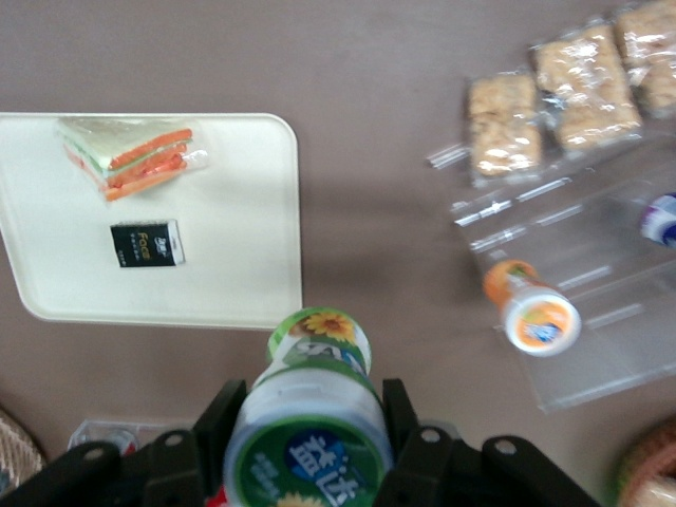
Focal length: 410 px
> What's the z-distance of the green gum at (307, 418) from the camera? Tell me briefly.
About 11.9 cm.
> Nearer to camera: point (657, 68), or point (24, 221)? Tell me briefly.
It looks like point (657, 68) is nearer.
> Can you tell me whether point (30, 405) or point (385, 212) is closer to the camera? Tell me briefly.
Point (385, 212) is nearer.
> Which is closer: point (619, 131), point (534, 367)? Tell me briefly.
Should be point (619, 131).
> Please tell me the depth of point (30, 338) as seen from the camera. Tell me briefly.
57.8 cm.
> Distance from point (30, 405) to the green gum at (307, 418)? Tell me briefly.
Just about 71.1 cm.
